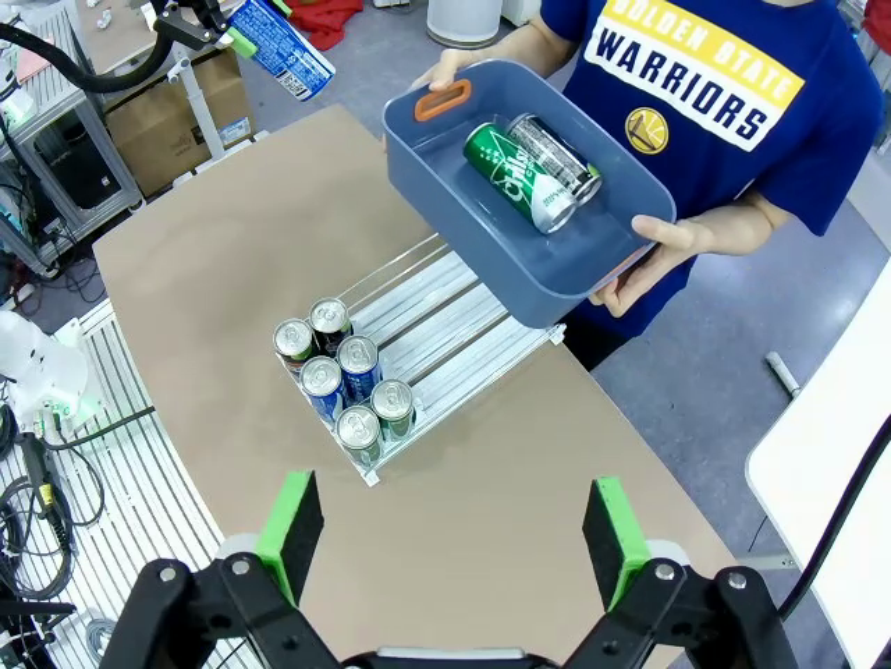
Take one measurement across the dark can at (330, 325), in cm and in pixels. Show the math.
Real span ≈ 4.5 cm
Endpoints: (316, 332), (348, 318)
Span in pixels = √((348 - 316)² + (332 - 318)²) = 35 px
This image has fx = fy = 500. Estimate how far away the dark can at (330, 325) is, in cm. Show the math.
Distance from the camera = focal length × real span / span in pixels = 500 × 4.5 / 35 = 64.3 cm
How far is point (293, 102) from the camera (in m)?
2.111
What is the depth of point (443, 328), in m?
0.781
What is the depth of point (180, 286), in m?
0.783
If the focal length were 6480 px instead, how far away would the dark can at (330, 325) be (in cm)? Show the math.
Distance from the camera = focal length × real span / span in pixels = 6480 × 4.5 / 35 = 833.1 cm
